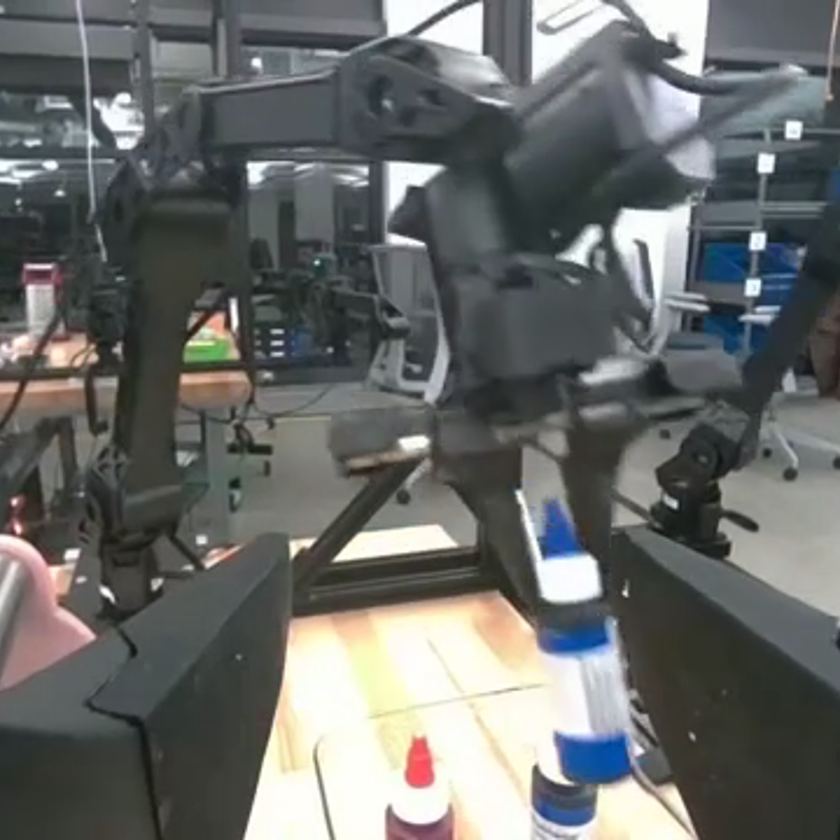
remaining stroke from the fingertips to the blue nozzle at (558,535) (inches): 8.0
the blue nozzle at (558,535) left or right of hand: right
